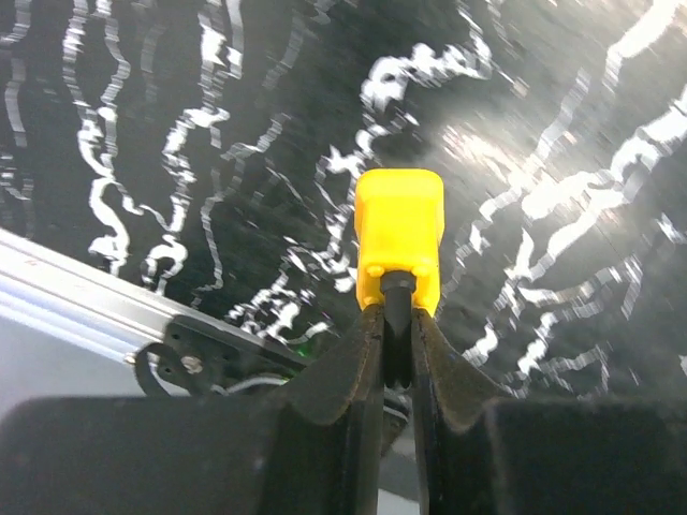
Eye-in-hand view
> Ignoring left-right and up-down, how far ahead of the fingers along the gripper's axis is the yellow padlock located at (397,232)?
1.2 centimetres
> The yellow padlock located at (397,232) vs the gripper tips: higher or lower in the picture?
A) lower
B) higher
B
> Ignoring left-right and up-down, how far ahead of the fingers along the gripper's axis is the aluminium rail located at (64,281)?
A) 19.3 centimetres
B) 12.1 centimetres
B
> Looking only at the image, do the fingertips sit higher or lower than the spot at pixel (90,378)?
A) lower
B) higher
B
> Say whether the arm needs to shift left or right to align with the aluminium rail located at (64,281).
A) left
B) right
A
